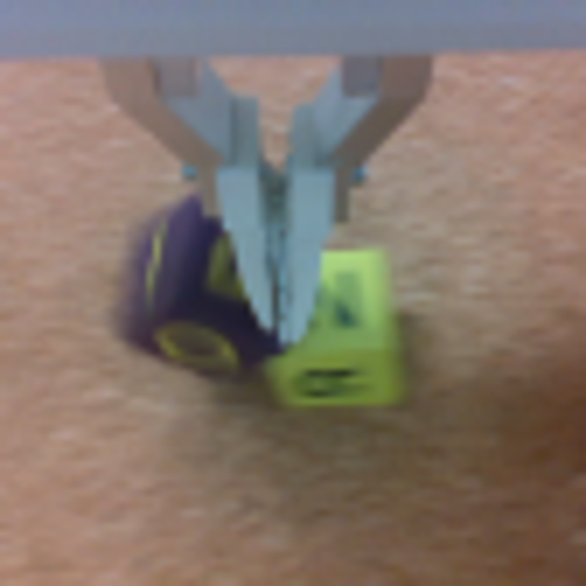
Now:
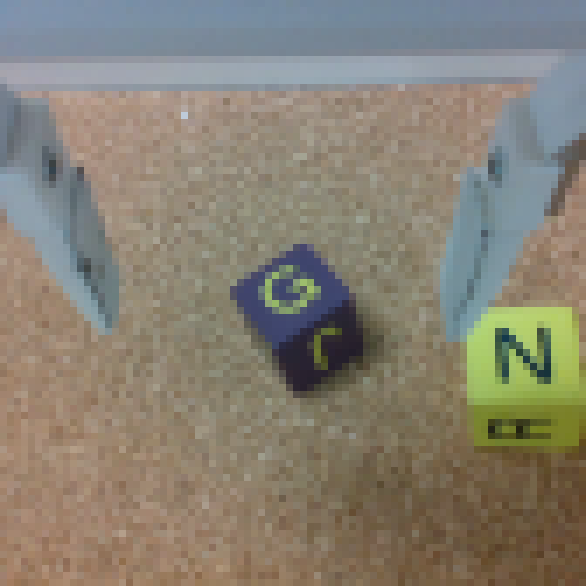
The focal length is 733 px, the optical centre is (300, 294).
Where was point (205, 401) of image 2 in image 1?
out of view
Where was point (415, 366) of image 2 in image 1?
hidden
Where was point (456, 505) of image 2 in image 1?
[271, 470]
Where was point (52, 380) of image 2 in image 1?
out of view
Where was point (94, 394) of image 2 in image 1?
out of view
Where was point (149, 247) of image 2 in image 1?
out of view
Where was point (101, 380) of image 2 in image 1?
out of view
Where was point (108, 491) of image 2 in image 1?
out of view
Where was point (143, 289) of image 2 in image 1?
out of view
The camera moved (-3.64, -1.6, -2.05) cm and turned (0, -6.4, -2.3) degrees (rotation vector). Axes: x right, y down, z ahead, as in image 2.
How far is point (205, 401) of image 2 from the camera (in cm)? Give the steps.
Match in image 1: out of view, so can't triangulate
Depth by eye ≈ 28.1 cm
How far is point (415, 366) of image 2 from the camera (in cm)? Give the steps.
Match in image 1: hidden, so can't triangulate
Depth by eye ≈ 26.9 cm
